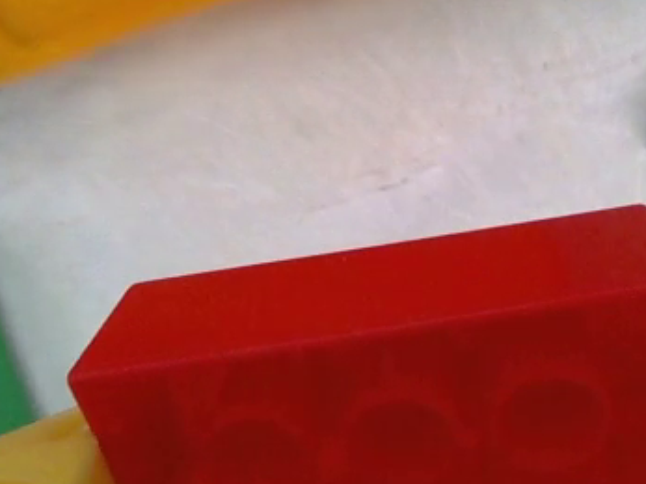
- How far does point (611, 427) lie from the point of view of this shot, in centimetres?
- approximately 7.5 cm
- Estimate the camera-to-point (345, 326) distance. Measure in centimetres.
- approximately 7.4 cm
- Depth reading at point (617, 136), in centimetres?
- approximately 17.5 cm
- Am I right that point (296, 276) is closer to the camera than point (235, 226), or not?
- yes
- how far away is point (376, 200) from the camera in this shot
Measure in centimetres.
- approximately 19.0 cm
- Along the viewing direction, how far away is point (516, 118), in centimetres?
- approximately 17.8 cm
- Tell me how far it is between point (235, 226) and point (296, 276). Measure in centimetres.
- approximately 11.3 cm
